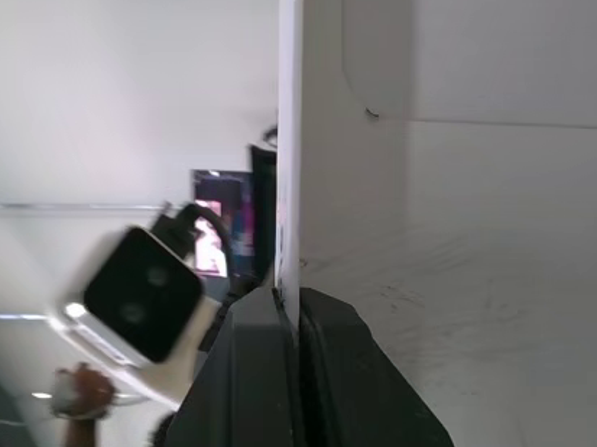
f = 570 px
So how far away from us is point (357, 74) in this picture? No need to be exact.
122 millimeters.
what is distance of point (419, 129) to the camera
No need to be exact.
122 millimeters.
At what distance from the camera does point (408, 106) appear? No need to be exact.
123 millimeters.
